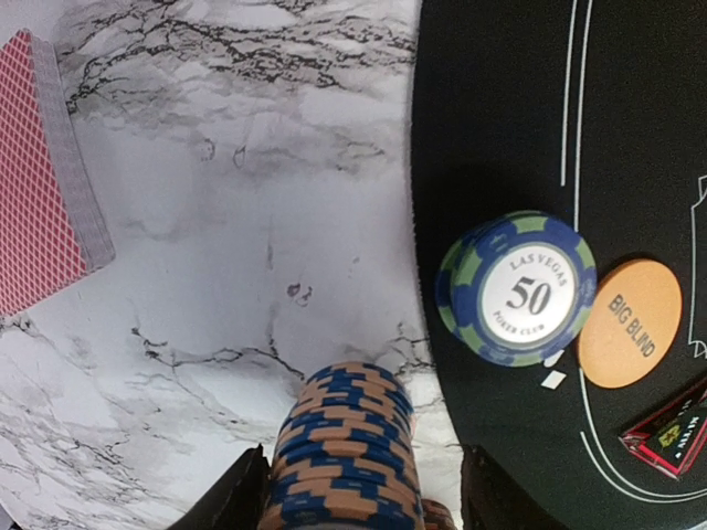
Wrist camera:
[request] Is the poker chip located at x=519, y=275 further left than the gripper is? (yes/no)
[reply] no
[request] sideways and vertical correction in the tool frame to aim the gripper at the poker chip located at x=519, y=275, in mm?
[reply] The alignment correction needed for the poker chip located at x=519, y=275 in the gripper frame is 37 mm to the right and 51 mm up.
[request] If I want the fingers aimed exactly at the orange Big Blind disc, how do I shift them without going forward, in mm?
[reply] Just 92 mm to the right and 22 mm up.
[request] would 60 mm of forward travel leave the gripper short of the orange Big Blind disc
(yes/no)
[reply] no
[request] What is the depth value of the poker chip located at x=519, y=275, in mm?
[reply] 84 mm, roughly.
